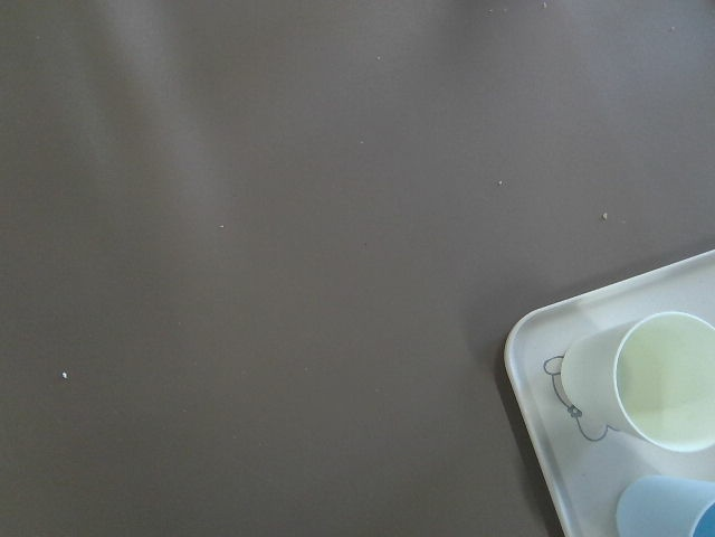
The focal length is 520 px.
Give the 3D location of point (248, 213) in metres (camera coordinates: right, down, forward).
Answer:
(-0.076, -0.041, 0.362)

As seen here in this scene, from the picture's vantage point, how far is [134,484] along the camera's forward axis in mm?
327

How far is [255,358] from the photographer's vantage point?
0.347m

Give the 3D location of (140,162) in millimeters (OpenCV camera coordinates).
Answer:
(-151, -75, 360)

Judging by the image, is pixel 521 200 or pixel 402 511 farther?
pixel 521 200

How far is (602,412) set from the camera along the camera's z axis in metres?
0.306

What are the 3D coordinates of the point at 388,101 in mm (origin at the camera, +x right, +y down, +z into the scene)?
(22, -126, 385)

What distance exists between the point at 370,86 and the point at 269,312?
0.596 feet

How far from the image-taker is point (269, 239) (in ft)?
1.182

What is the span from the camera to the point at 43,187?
351 millimetres

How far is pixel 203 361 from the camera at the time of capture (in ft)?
1.126

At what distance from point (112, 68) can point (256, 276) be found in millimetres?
182

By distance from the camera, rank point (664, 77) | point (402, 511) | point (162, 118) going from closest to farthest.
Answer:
point (402, 511) < point (162, 118) < point (664, 77)

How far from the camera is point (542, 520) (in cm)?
34.9

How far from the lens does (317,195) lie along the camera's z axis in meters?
0.369

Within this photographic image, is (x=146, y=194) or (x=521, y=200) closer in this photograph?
(x=146, y=194)

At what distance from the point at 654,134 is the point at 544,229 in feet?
0.399

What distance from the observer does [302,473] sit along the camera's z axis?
13.31 inches

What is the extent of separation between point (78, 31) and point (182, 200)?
0.147 metres

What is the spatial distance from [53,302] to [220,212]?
0.123 m

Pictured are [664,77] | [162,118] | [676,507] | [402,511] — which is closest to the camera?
[676,507]

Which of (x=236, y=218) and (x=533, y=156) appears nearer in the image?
(x=236, y=218)

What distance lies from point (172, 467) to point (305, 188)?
204mm
